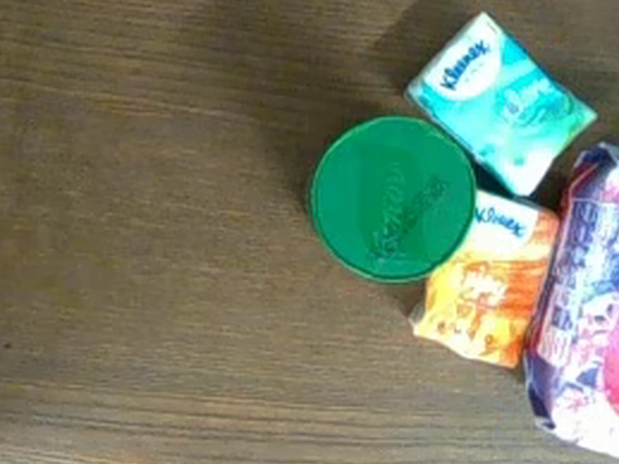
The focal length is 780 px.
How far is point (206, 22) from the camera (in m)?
0.40
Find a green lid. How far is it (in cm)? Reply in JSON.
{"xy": [395, 187], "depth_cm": 31.0}
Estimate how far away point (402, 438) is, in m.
0.39
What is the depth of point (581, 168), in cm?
35.6
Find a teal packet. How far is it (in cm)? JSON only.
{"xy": [486, 92], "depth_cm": 36.0}
